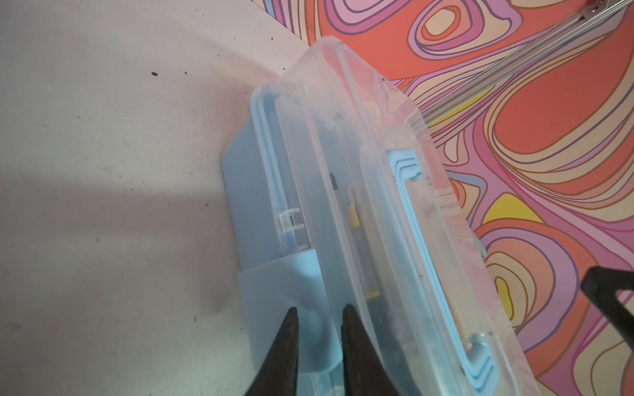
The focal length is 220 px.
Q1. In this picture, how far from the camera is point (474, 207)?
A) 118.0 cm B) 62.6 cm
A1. B

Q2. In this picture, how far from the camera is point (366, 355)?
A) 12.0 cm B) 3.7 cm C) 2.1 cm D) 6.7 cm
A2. D

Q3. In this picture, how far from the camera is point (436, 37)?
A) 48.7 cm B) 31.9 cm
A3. A

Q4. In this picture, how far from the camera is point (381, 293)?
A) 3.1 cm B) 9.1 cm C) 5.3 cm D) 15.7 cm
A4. B

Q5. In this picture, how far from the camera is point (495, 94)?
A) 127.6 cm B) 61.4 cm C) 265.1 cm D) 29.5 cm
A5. B

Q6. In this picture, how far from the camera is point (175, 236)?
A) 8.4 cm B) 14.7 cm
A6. B

